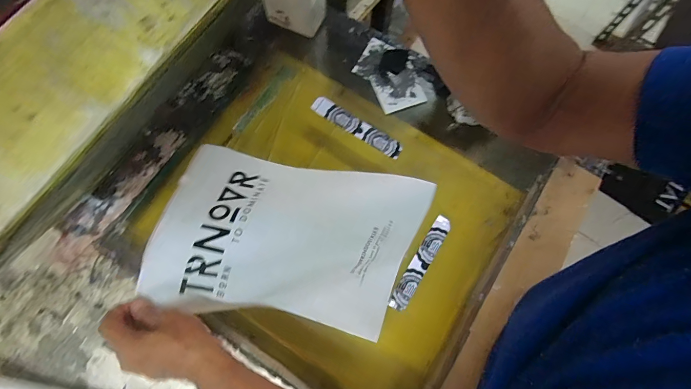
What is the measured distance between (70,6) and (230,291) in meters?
0.388

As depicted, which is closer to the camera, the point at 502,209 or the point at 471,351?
the point at 471,351

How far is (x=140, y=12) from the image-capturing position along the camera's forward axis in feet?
0.398

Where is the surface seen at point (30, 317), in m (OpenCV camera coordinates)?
(-0.447, 0.175, 0.492)

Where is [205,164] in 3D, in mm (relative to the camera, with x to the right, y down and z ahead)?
(-198, -42, 494)

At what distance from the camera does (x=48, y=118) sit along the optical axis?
110 millimetres

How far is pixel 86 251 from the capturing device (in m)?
0.519

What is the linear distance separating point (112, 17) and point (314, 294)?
0.432m

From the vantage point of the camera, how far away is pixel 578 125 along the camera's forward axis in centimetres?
25.8

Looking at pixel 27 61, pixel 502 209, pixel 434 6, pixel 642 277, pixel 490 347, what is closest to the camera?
pixel 27 61

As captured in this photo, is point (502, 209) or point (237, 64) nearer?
point (502, 209)

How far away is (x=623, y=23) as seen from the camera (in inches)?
56.96

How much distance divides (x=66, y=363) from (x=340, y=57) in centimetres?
62.9

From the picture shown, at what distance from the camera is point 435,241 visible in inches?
21.33

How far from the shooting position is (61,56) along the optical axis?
0.364 ft

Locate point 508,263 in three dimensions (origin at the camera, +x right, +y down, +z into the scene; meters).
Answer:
(0.249, 0.105, 0.531)

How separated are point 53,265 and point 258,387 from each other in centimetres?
38.3

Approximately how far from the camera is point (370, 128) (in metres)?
0.589

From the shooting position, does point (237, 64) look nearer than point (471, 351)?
No

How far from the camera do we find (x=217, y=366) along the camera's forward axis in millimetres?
352

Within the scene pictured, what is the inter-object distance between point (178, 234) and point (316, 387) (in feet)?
1.001

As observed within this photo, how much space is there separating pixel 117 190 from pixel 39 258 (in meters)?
0.141

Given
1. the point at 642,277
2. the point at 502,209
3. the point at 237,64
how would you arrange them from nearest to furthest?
the point at 642,277 < the point at 502,209 < the point at 237,64
